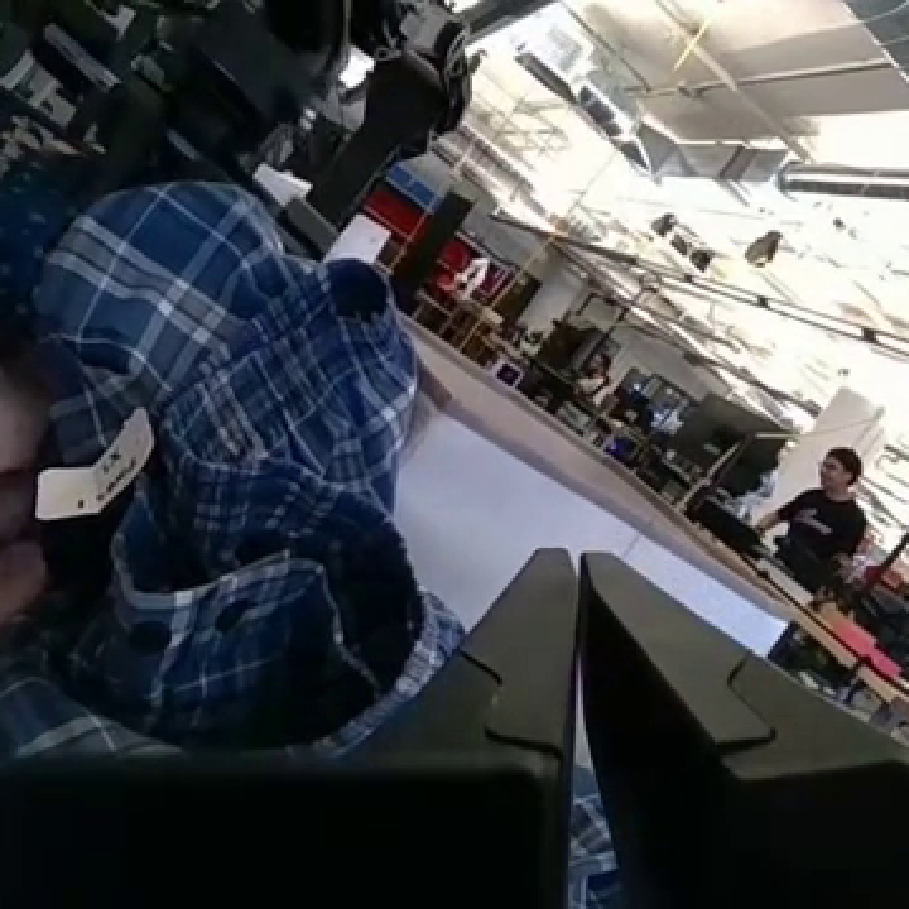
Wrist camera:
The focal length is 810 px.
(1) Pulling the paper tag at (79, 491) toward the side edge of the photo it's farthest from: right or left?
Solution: right
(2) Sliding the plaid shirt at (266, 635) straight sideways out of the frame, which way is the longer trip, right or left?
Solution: right
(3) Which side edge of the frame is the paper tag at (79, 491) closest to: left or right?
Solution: left
